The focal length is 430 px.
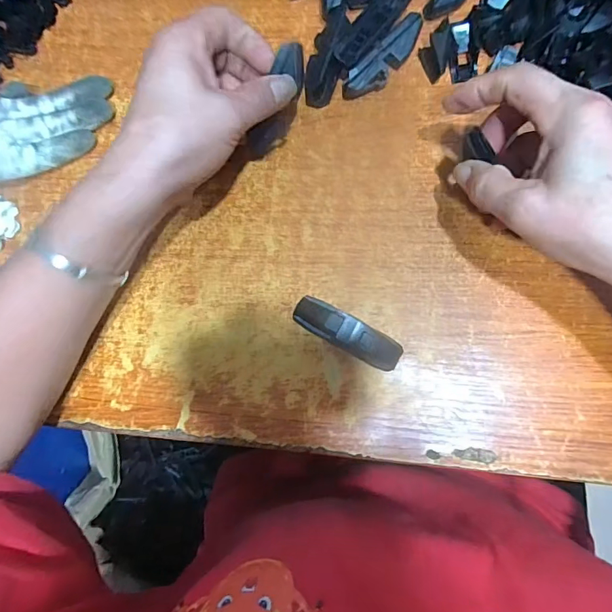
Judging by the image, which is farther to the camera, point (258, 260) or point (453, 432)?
point (258, 260)

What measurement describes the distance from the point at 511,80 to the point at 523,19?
124 millimetres

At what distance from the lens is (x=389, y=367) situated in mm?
277

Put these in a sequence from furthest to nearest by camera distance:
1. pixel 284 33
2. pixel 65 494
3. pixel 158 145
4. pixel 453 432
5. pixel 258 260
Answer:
pixel 65 494 → pixel 284 33 → pixel 258 260 → pixel 453 432 → pixel 158 145

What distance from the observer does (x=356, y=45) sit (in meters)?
0.310

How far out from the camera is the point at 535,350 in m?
0.279

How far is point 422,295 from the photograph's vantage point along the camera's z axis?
0.293 meters

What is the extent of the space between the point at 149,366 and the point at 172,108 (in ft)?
0.555

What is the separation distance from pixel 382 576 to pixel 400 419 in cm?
9.0

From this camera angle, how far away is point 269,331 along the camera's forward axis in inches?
11.77

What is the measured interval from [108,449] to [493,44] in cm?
77.0

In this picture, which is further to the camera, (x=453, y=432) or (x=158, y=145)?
(x=453, y=432)

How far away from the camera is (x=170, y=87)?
0.230 m

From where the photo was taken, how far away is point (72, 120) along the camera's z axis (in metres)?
0.326

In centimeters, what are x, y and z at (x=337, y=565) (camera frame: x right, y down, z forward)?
(1.7, 13.9, 23.1)

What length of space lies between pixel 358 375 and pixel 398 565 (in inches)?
4.33

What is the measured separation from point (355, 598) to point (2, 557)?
0.564ft

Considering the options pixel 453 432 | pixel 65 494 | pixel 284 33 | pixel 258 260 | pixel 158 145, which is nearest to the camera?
pixel 158 145

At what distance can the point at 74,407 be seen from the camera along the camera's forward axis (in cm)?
30.0

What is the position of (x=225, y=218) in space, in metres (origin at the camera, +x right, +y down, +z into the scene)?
(-0.059, -0.064, 0.316)

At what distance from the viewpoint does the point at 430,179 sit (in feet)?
1.002

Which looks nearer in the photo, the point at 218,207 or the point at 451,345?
the point at 451,345

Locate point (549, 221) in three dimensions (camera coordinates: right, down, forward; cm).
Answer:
(12.1, -4.2, 21.4)
